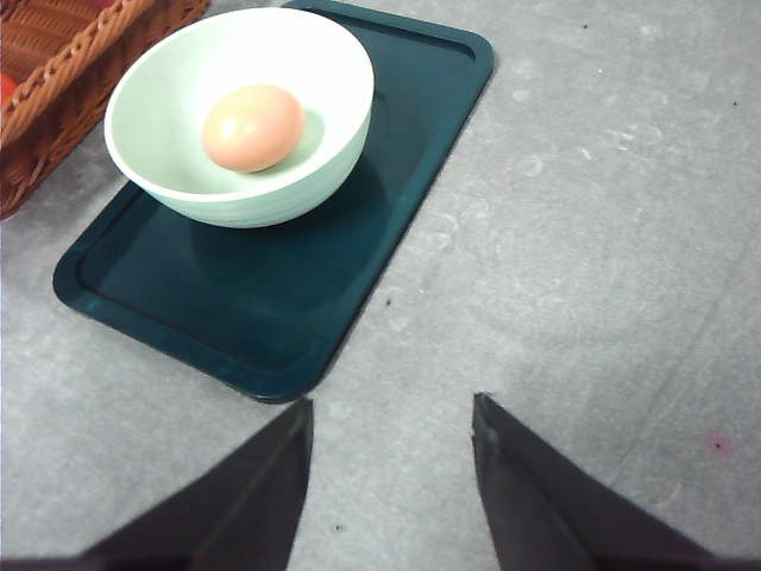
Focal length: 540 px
the egg at (x=255, y=125) width across (metres): 0.053
